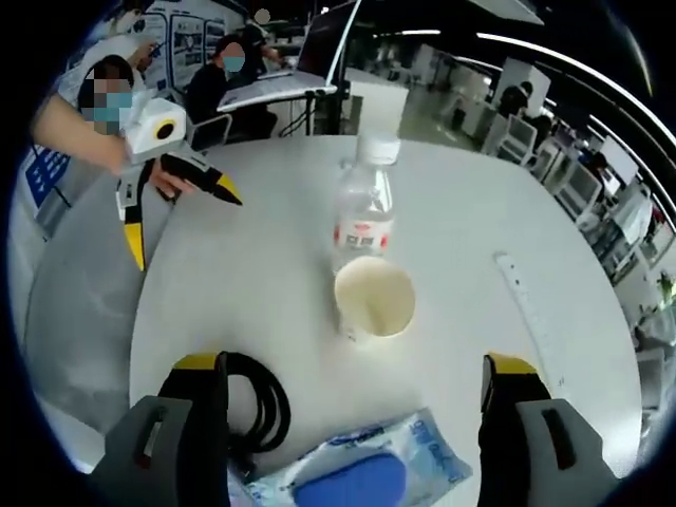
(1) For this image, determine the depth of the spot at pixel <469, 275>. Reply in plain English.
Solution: The camera is 0.307 m from the spot at pixel <469, 275>.
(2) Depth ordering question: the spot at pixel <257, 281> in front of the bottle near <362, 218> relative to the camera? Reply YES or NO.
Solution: NO
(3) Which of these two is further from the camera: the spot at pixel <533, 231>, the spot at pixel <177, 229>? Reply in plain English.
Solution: The spot at pixel <533, 231> is further away.
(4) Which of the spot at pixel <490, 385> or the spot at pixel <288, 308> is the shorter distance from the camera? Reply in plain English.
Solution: The spot at pixel <490, 385>.
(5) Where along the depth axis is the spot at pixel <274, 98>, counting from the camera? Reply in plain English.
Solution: Roughly 0.367 m.
